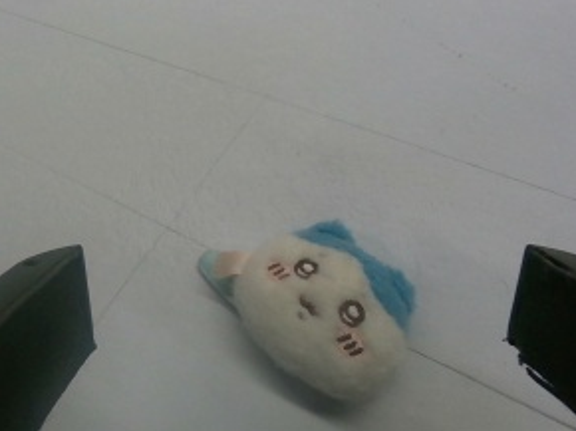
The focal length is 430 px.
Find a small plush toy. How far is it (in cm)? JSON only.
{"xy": [326, 316], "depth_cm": 13.9}
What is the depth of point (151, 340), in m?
0.178
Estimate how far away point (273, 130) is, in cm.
22.5
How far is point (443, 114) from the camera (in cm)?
21.8
